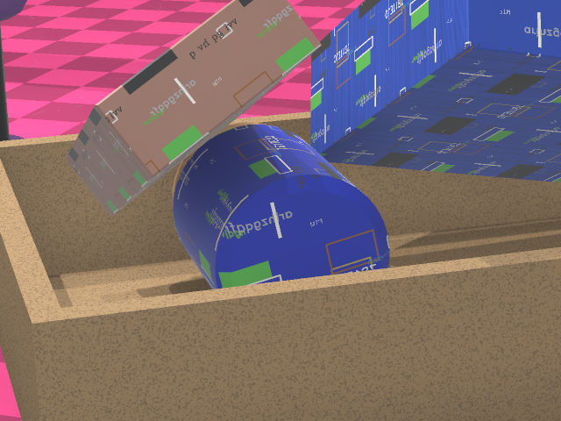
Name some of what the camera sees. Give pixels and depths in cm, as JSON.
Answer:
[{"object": "box", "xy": [188, 97], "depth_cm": 63.9}]

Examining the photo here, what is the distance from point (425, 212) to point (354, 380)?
27.7 centimetres

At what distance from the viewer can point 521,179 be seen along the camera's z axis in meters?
0.91

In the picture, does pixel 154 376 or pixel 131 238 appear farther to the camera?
pixel 131 238

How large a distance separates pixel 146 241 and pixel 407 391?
0.836 feet

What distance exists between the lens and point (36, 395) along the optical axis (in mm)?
605

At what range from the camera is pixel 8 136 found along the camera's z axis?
97.2cm

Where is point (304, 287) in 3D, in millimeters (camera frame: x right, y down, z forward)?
(9, 29, 618)

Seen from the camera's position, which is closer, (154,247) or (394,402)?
(394,402)

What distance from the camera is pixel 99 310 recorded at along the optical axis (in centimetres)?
60.0

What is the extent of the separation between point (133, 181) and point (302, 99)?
544mm

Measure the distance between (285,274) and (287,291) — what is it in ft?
0.37

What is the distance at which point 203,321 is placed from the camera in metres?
0.61

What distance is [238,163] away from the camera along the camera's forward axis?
75.9 centimetres

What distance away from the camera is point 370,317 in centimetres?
62.6

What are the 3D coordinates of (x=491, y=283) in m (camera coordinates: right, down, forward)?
(0.083, 0.029, 0.636)

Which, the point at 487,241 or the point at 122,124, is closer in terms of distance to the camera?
the point at 122,124

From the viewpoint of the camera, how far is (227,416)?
62.2 centimetres
